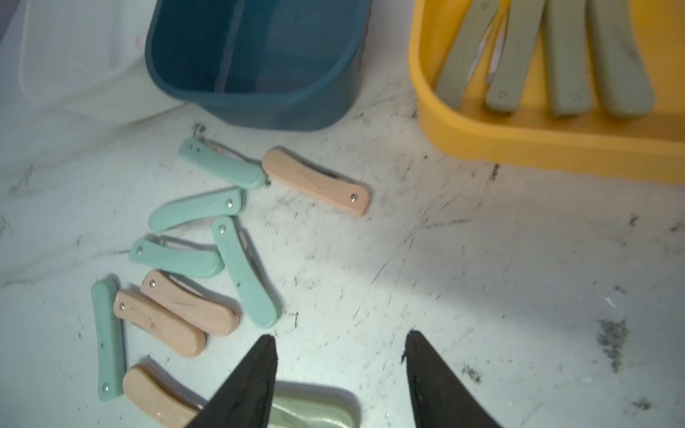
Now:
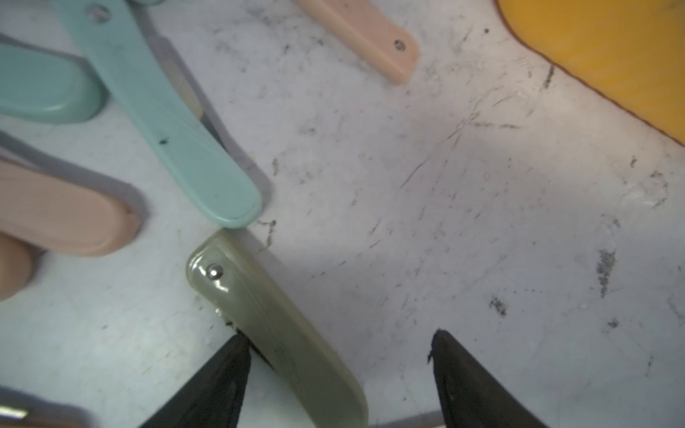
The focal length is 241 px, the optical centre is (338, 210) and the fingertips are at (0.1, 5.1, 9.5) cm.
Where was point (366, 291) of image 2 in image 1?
[355, 356]
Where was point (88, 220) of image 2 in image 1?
[221, 320]
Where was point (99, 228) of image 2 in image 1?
[224, 324]
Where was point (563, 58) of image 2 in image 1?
[499, 157]
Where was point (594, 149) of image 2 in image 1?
[566, 219]
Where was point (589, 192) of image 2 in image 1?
[568, 262]
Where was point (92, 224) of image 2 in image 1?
[221, 322]
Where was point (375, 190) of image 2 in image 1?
[354, 287]
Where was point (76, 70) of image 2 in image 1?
[214, 256]
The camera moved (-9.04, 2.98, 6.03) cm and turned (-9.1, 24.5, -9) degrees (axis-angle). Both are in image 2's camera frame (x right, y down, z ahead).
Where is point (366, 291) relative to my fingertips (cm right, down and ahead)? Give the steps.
In image 1: (355, 356)
Lens distortion: small
Without the rotation = (355, 356) rotated by (9.1, -24.5, 9) degrees = (230, 310)
Parallax in x = 230 − 366 = -136 px
Pixels from centre = 230 − 338 = -108 px
Depth = (focal length × move right − pixels from centre × move ahead) ÷ parallax = (241 × (-9.04) − (-108) × 6.03) ÷ (-136) = (-2178.64 − (-651.24)) ÷ (-136) = -1527.4 ÷ (-136) = 11.2 cm
Right of the camera ≈ 1.3 cm
Down from the camera ≈ 3.5 cm
From the fingertips = (right, down, depth) − fingertips = (1.3, 3.5, 11.2) − (0.1, 5.1, 9.5) = (1.2, -1.6, 1.7) cm
Is that point where the fingertips would close? no
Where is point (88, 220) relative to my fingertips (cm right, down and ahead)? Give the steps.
In image 1: (221, 320)
Lens distortion: small, but non-square pixels can throw off triangulation
Depth ≈ 8.2 cm
Right of the camera = (x − centre x) × depth ÷ focal length = (88 − 338) × 8.2 ÷ 241 = -8.5 cm
Down from the camera = (y − centre y) × depth ÷ focal length = (220 − 210) × 8.2 ÷ 241 = 0.3 cm
From the fingertips = (right, down, depth) − fingertips = (-8.5, 0.3, 8.2) − (0.1, 5.1, 9.5) = (-8.6, -4.8, -1.3) cm
Is that point where the fingertips would close? no
